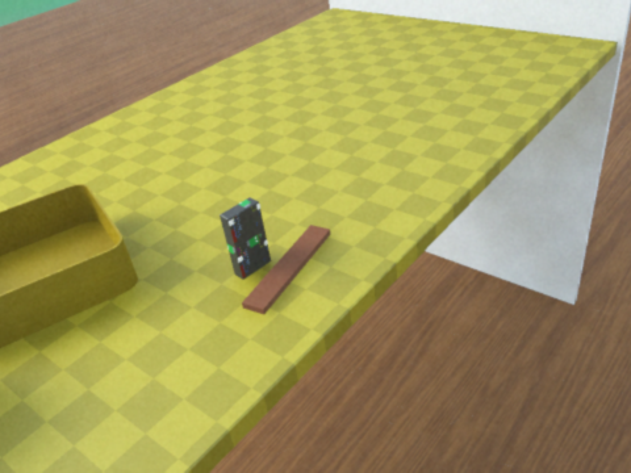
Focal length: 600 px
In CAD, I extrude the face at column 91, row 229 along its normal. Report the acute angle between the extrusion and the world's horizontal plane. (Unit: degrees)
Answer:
Approximately 89°.
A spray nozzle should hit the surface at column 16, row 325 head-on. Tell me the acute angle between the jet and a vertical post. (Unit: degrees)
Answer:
Approximately 90°.
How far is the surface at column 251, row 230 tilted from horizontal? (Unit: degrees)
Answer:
Approximately 90°.
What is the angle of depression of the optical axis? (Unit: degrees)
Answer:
Approximately 36°.
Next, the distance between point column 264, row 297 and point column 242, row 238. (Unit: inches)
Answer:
Approximately 3.1 inches.
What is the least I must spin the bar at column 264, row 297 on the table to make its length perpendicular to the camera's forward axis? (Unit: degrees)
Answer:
Approximately 61°.
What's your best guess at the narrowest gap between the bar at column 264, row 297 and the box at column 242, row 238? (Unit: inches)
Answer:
Approximately 0.6 inches.
